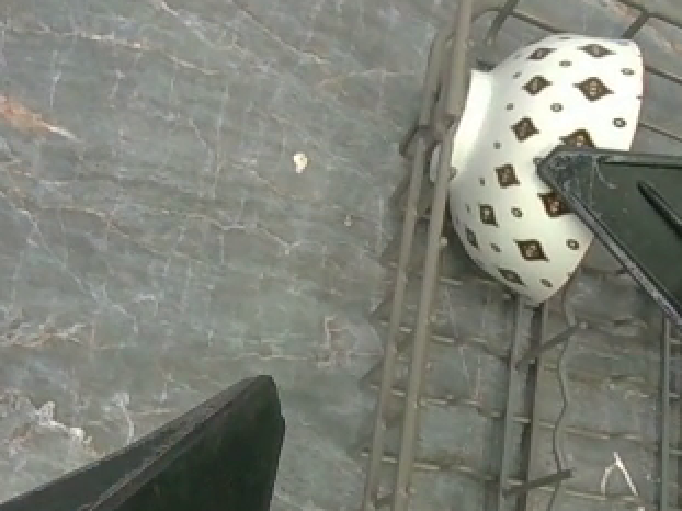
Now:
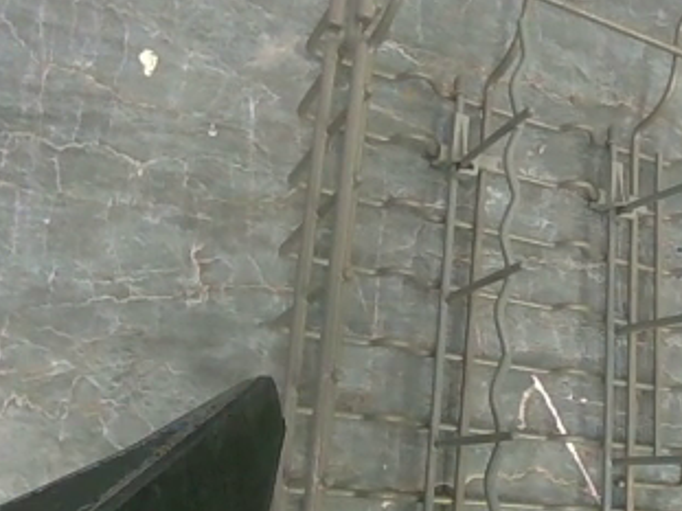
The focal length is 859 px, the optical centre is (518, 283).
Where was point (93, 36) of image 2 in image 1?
[258, 139]
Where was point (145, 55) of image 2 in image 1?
[298, 157]
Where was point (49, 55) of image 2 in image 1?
[223, 153]
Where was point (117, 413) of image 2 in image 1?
hidden
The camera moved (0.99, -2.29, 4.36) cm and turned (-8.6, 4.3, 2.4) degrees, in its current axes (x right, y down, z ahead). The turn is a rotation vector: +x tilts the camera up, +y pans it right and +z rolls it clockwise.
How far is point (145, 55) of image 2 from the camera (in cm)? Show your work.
In image 1: (298, 157)
Lens distortion: small
With the camera's turn undone = (298, 157) rotated by (8.6, -4.3, -2.4) degrees = (211, 28)
Disparity in x = 211 - 145 = 66 px
Pixels from centre = 211 - 518 = -307 px
Depth = (focal length * move right - pixels from centre * move ahead) / disparity = (859 * 0.99 - (-307) * 4.36) / 66 = (850.41 - (-1338.52)) / 66 = 2188.93 / 66 = 33.2 cm
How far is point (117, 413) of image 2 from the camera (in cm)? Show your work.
In image 1: hidden, so can't triangulate
Depth ~ 29.2 cm
